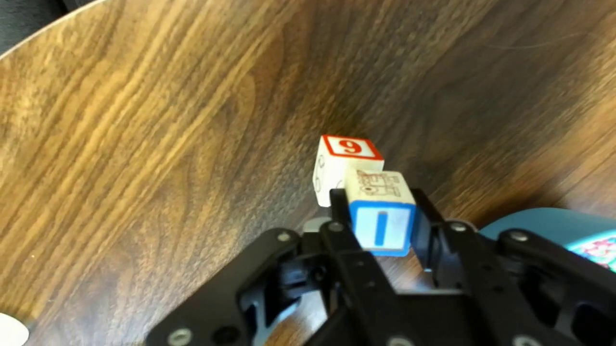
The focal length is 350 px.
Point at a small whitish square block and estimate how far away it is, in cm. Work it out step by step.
Position in the image: (345, 152)
Edge pixels: (312, 179), (369, 141)
Size in pixels = sqrt((369 - 312)^2 + (179 - 141)^2) = 69 px
Actual size ≈ 3.9 cm
Distance = focal length * actual size / size in pixels = 350 * 3.9 / 69 = 19.8 cm
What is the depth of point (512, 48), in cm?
19.5
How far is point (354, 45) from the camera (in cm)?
18.2
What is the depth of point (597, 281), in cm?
9.7
